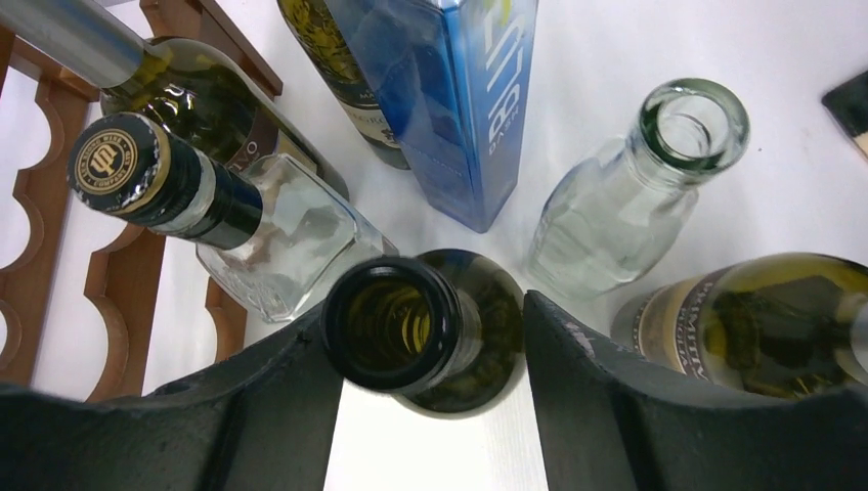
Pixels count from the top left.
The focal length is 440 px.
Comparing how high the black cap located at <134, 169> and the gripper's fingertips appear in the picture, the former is higher.
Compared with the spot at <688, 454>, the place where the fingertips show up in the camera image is higher.
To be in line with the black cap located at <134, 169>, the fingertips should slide 7.9 centimetres left.
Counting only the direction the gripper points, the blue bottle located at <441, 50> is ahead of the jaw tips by 6.3 centimetres.
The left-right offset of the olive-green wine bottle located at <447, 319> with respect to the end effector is 0.3 centimetres right.
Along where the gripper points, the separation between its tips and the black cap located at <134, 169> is 0.9 centimetres.
